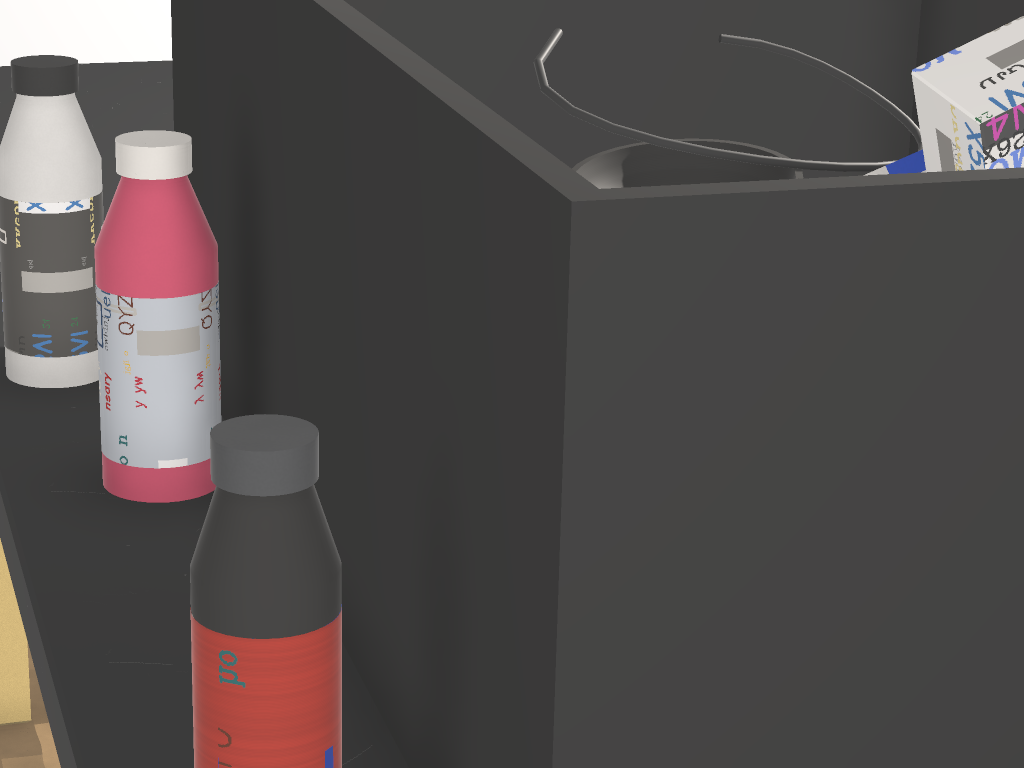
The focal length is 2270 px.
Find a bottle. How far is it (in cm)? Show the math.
Pixel: (157, 325)
Edge pixels: (152, 130), (163, 501)
Apparent size = √((163 - 152)² + (501 - 130)²) = 371 px
True size ≈ 15.0 cm
Depth = focal length × true size / apparent size = 2270 × 15.0 / 371 = 91.8 cm
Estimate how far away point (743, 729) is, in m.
0.581
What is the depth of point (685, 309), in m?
0.538
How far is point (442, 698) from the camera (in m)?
0.670
